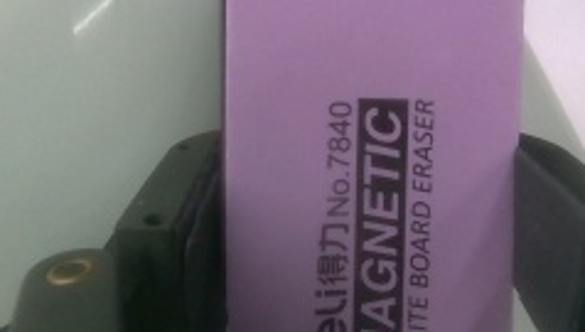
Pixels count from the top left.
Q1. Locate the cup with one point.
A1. not in the image

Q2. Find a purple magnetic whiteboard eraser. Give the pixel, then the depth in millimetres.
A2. (367, 148), 78 millimeters

